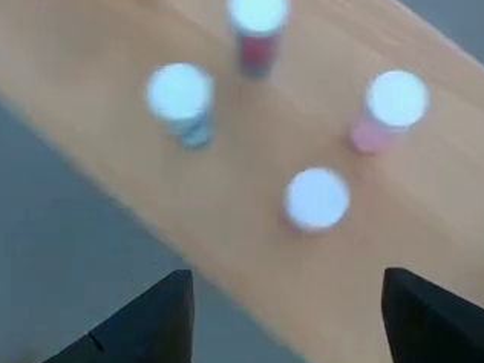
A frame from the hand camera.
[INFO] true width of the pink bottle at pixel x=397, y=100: 2.2 centimetres
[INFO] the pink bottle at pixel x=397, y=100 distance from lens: 22.1 centimetres
